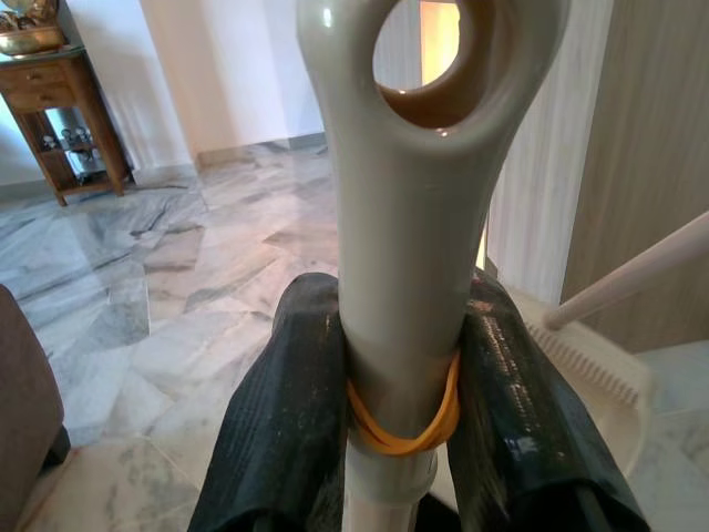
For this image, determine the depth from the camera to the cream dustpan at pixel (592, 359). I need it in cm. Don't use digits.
Forty-two centimetres.
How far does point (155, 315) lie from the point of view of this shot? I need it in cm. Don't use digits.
One hundred forty-three centimetres.
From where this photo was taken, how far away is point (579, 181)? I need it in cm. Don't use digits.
Eighty-three centimetres.
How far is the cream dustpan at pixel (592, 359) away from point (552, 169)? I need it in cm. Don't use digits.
Sixty centimetres.
